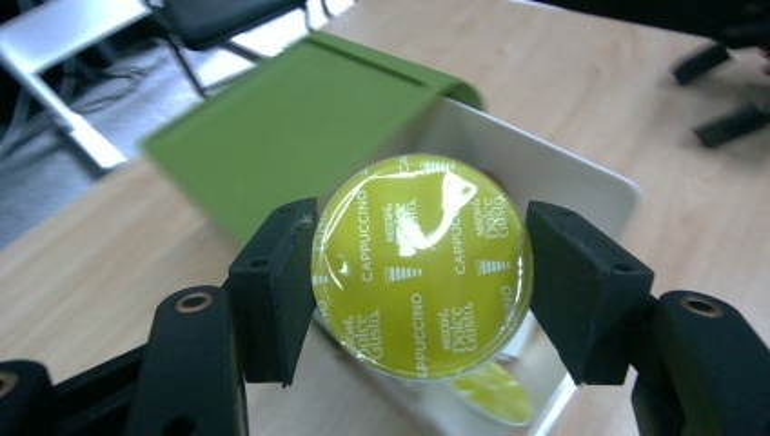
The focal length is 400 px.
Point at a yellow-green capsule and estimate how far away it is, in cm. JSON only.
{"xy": [420, 264], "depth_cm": 8.9}
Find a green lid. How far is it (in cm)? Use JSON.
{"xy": [300, 117], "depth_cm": 22.6}
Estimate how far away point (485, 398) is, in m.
0.171
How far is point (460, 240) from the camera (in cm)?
9.0
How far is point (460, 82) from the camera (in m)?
0.215
